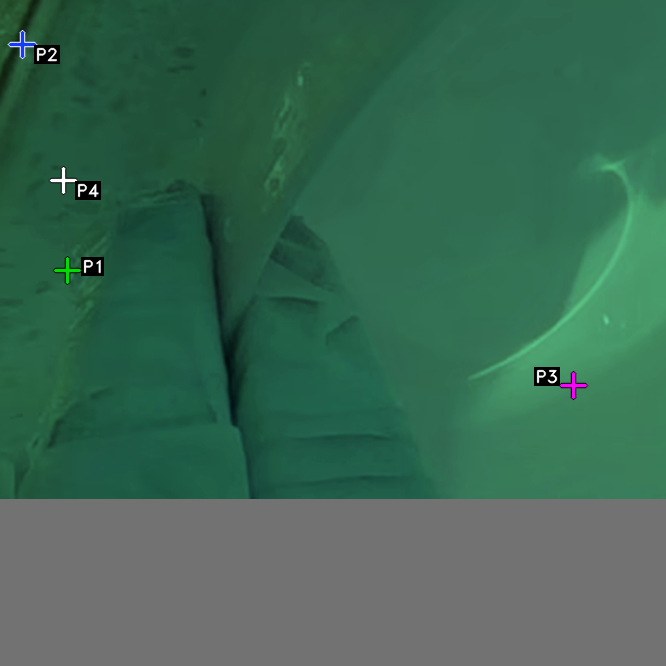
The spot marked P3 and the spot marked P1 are 9.8 cm apart.
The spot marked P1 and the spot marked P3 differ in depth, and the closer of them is the spot marked P1.
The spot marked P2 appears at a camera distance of 16.7 cm.
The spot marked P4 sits 17.5 cm from the camera.
